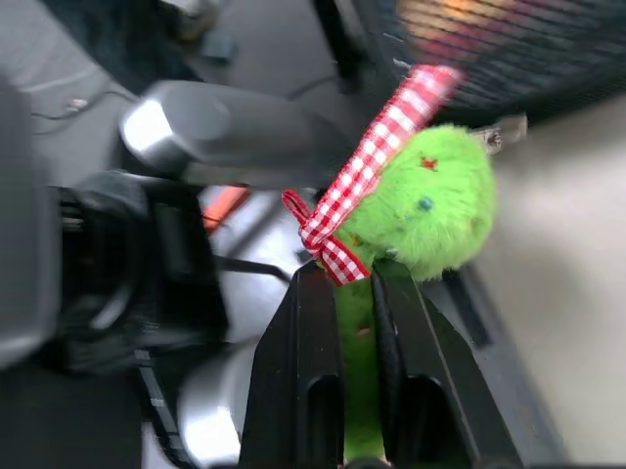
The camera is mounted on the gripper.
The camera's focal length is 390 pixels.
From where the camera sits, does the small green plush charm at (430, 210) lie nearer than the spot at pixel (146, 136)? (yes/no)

yes

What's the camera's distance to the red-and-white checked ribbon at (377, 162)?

9.5 centimetres

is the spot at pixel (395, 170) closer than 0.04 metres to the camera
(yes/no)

no

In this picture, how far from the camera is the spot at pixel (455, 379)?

6.0 centimetres

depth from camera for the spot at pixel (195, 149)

29.8 centimetres

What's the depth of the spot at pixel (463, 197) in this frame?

8.7 centimetres

